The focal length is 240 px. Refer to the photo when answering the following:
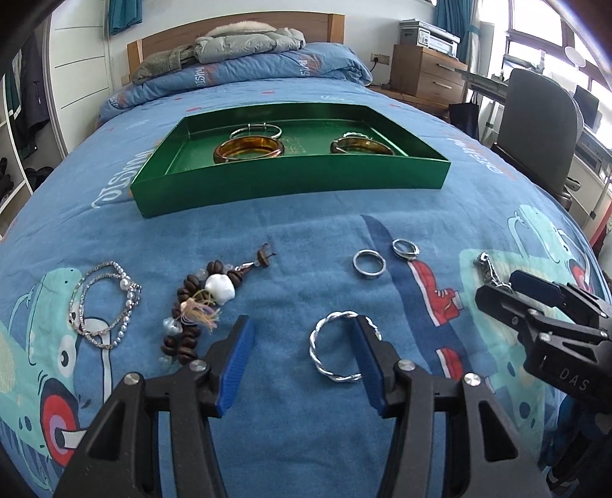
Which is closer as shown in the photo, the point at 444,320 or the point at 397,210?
the point at 444,320

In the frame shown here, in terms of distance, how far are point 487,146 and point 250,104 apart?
1886mm

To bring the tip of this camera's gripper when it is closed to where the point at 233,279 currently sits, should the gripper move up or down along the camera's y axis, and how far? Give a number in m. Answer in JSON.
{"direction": "up", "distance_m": 0.022}

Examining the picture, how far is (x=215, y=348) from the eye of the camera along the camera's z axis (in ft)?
0.282

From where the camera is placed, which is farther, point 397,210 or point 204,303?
point 397,210

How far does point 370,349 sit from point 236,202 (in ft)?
0.488

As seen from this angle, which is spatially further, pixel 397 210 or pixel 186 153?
pixel 186 153

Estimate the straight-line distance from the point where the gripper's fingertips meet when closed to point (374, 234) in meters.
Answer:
0.078

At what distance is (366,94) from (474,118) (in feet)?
3.770

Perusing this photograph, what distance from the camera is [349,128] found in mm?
325

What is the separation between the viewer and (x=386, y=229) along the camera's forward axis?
164 mm

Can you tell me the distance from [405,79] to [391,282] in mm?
1934

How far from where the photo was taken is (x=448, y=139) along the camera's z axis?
36.3 centimetres

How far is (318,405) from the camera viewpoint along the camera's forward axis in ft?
0.312

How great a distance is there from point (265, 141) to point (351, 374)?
0.245 metres

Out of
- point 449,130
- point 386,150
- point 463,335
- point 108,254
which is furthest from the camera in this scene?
point 449,130

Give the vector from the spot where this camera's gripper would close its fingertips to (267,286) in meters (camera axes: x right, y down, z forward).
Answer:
(-0.020, -0.018, 0.004)

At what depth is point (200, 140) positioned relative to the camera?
0.286 metres

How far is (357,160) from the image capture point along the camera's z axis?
17.8 centimetres

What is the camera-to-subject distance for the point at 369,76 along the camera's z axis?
105.4cm

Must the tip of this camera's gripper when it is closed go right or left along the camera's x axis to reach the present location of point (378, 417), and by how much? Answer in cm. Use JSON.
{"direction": "right", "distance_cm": 3.6}

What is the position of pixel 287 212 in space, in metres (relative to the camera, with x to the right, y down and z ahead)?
(-0.011, -0.034, 0.174)

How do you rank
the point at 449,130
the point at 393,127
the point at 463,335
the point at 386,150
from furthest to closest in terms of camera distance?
the point at 449,130 > the point at 393,127 > the point at 386,150 > the point at 463,335

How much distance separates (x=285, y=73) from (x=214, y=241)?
1.238 m

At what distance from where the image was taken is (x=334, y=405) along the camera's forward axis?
0.310 feet

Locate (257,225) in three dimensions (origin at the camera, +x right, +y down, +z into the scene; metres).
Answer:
(-0.032, -0.023, 0.164)

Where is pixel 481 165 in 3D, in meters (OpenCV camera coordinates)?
(0.296, -0.153, 0.283)
